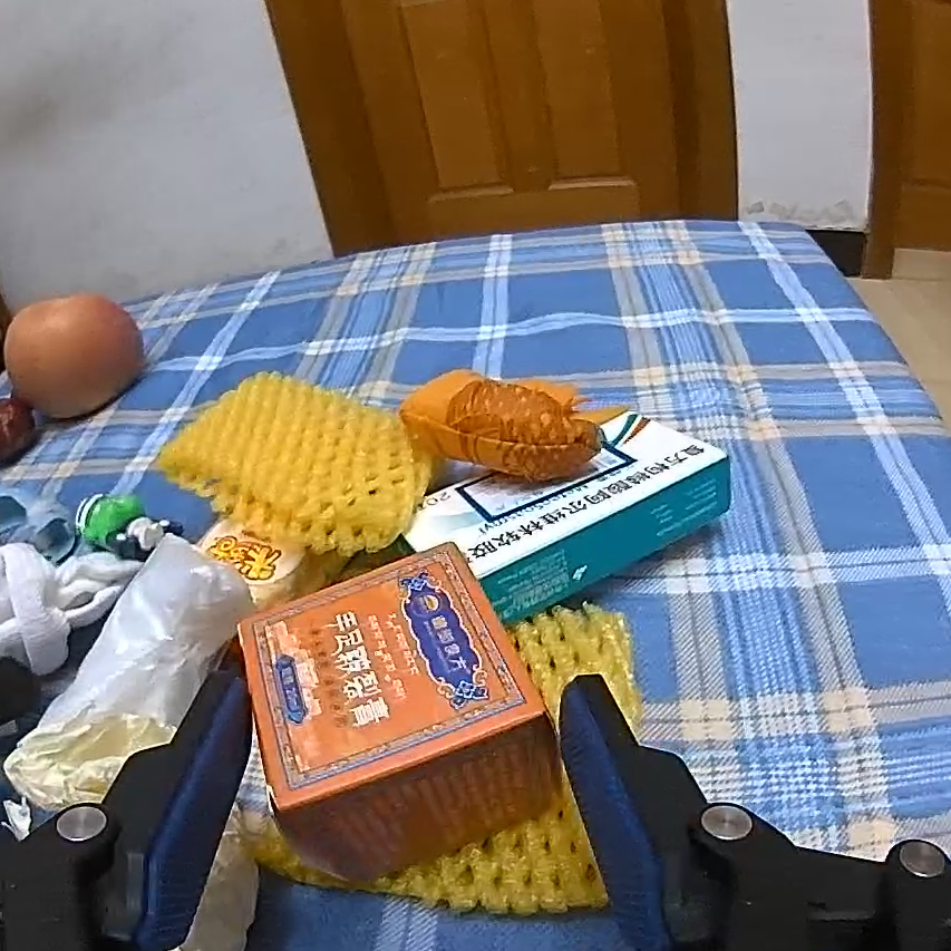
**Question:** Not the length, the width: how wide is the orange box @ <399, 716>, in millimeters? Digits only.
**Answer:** 45

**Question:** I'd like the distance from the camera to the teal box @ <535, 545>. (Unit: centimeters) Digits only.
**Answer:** 16.6

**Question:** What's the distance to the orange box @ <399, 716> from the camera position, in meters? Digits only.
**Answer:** 0.108

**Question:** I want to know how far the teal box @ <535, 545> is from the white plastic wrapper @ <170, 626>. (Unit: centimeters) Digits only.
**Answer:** 9.1

